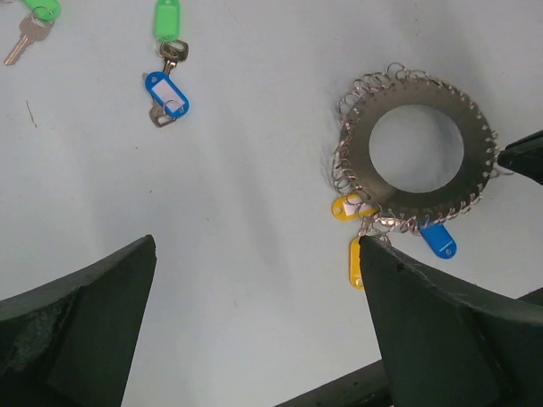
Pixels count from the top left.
How far must the end effector move forward until its tips are level with the small silver key near x=33, y=33, in meters? Round it. Tell me briefly.
About 0.23 metres along the axis.
How far must the end effector move forward until its tips are level with the green tag near x=168, y=9, in meters? Round it. Tell me briefly.
About 0.26 metres along the axis.
Q: lateral offset of the green tag near x=168, y=9 from the end effector's fingertips. Give it in meters. Round it. Tell me briefly.
It's 0.08 metres left.
Is the small silver key near x=33, y=33 right of the gripper or left of it? Tell me briefly.
Left!
